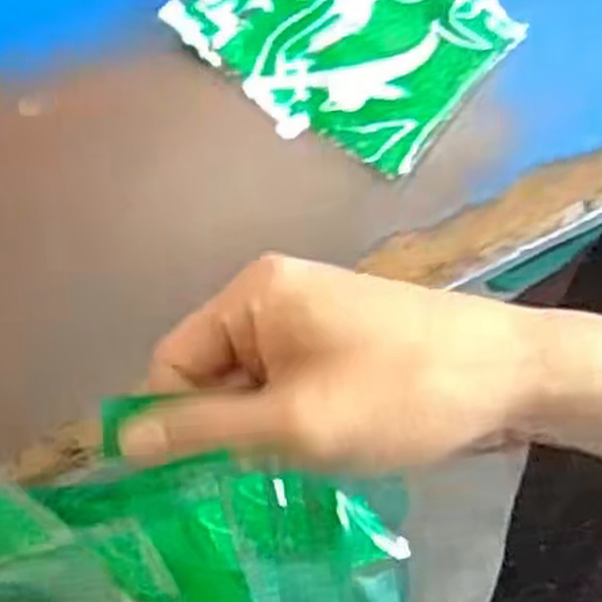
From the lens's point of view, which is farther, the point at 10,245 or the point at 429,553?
the point at 429,553

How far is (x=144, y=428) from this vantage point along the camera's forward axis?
29.8 cm

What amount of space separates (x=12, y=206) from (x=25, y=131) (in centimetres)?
3.5

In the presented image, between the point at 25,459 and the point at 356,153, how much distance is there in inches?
7.75

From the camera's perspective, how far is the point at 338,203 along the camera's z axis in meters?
0.425

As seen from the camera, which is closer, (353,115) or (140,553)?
(140,553)

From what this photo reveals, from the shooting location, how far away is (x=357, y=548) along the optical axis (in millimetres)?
279

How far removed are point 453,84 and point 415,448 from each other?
0.713ft

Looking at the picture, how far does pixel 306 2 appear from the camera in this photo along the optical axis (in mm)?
449

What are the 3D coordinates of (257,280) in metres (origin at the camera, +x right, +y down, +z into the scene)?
(-0.014, -0.006, 0.298)

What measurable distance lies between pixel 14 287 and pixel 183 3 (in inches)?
6.03

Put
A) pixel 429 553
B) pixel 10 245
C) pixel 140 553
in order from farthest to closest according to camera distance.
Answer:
1. pixel 429 553
2. pixel 10 245
3. pixel 140 553

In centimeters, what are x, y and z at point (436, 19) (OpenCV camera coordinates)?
(6.5, -13.6, 45.1)

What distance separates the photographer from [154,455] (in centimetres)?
29.2

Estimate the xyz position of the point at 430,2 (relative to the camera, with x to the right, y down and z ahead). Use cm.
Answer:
(6.2, -14.3, 44.9)

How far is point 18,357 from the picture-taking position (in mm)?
421

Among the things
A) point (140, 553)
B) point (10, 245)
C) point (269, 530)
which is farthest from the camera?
point (10, 245)

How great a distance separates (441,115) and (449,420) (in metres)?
0.197

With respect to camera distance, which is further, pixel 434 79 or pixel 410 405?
pixel 434 79

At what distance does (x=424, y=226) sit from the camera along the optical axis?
1.393ft

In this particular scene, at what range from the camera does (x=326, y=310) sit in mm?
284

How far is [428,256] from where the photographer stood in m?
0.418
